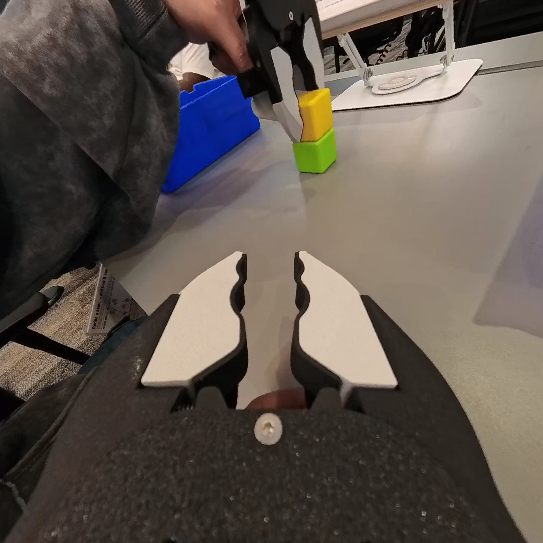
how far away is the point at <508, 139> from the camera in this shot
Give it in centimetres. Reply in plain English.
The distance between the lens and the point at <508, 139> is 24.1 centimetres.
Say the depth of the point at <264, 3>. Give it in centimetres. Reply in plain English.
The point at <264, 3> has a depth from the camera of 19.4 centimetres.
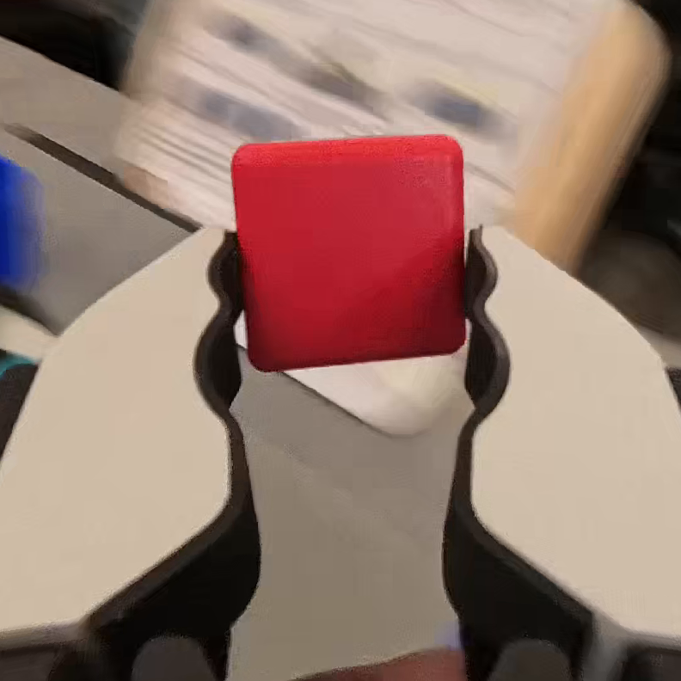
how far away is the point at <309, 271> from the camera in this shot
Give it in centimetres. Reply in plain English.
The distance between the lens and the point at <309, 271> is 12.2 centimetres.
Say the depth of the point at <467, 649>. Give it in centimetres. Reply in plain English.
The point at <467, 649> has a depth from the camera of 36.9 centimetres.
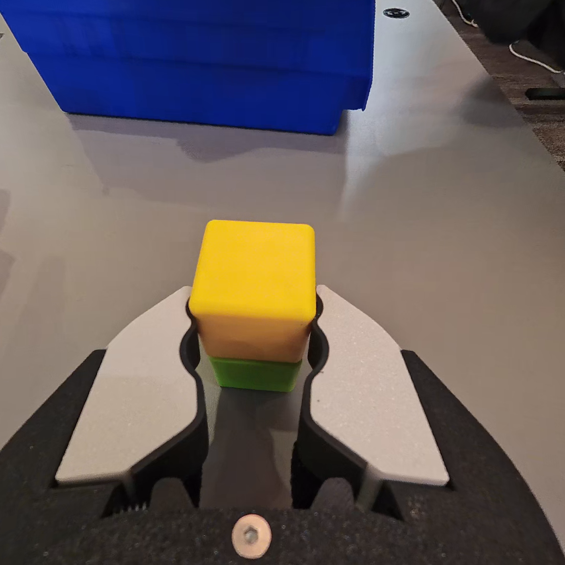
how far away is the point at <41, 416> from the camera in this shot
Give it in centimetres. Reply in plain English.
The distance between the lens and the point at <41, 416> is 6.5 centimetres.
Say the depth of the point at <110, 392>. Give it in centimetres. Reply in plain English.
The point at <110, 392> has a depth from the camera of 7.2 centimetres.
